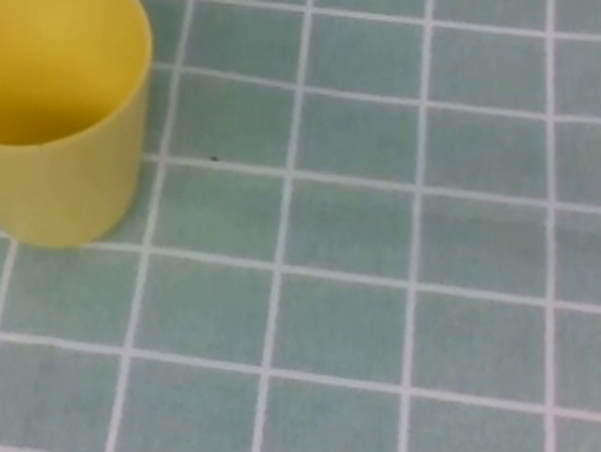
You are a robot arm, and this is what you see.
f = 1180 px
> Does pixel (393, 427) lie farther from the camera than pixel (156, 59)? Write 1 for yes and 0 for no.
0
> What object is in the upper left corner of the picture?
A yellow cup
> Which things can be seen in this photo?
A yellow cup and a green cloth with a white grid pattern are in view.
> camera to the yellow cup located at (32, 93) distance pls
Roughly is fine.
429 millimeters
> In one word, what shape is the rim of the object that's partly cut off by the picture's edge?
Round
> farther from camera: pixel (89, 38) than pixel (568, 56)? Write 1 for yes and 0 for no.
0
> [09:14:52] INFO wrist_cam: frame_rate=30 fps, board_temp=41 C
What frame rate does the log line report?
The log line reports a frame rate of 30 fps.
